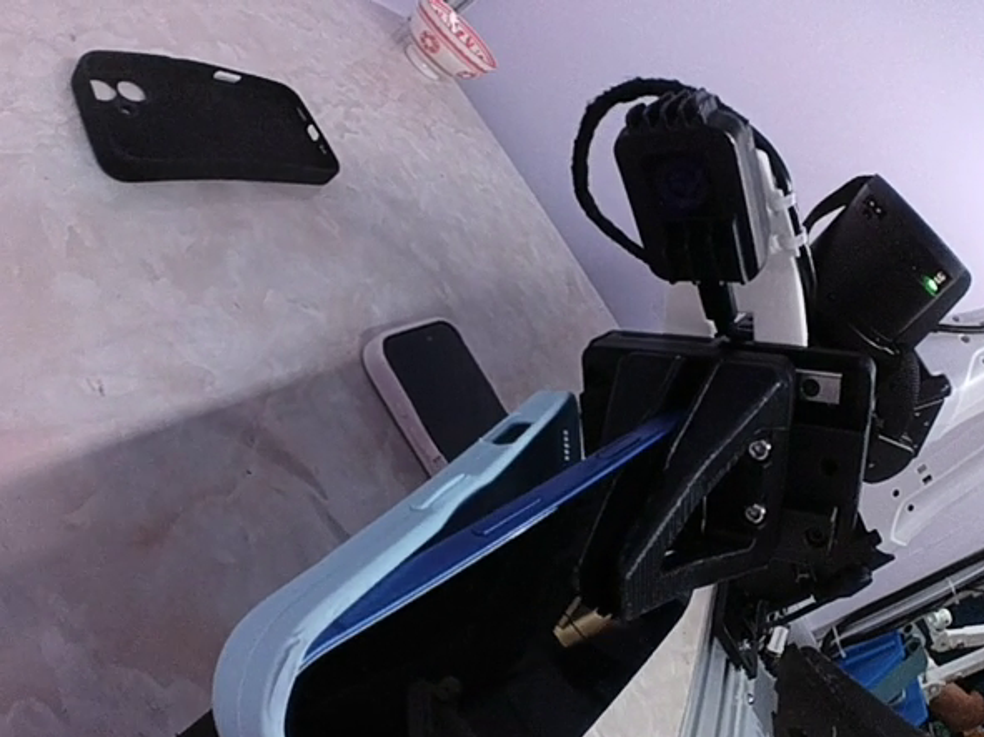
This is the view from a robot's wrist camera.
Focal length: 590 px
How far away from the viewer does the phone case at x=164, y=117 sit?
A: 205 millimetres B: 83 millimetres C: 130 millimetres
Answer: A
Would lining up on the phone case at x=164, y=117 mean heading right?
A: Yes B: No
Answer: B
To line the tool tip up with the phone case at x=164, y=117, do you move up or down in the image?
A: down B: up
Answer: B
